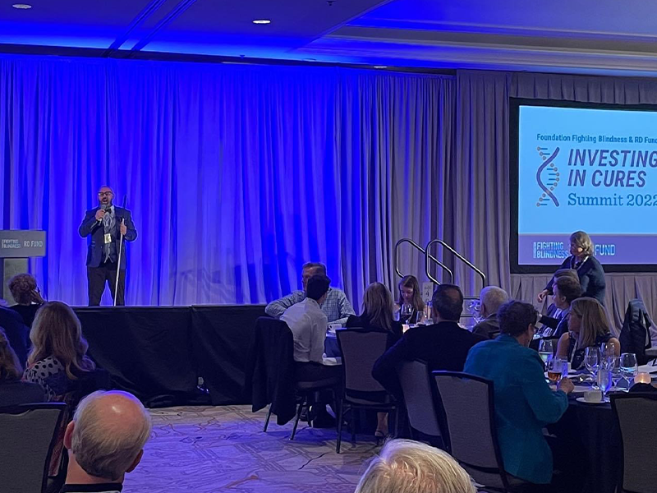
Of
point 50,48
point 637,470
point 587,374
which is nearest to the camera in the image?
point 637,470

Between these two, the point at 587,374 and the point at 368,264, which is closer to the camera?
the point at 587,374

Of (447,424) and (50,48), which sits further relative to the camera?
(50,48)

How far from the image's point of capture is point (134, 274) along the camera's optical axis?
10.3 meters

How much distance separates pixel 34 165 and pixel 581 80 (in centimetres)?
665

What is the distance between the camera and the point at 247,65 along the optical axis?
1067 cm

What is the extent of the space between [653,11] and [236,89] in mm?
4543

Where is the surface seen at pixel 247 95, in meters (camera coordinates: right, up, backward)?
(-0.93, 1.73, -10.66)

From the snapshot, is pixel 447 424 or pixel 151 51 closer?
pixel 447 424

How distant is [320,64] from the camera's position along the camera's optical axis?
35.8ft

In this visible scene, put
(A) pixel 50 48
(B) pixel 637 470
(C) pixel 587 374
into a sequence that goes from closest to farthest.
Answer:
(B) pixel 637 470, (C) pixel 587 374, (A) pixel 50 48

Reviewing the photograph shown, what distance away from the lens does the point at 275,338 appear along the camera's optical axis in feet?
21.3

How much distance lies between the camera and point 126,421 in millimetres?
2338

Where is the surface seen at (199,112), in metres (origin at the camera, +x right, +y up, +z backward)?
(-1.46, 1.50, -10.48)

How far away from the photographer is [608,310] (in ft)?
38.6

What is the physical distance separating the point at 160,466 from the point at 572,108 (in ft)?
24.9

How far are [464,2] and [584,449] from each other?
5.98 metres

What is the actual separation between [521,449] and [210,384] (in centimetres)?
453

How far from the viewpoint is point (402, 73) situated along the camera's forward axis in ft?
36.3

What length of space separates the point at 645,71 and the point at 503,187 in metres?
2.25

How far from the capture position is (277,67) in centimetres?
1079

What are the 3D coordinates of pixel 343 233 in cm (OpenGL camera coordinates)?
(18, 15, -1092)

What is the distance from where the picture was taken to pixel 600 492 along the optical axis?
13.5 feet
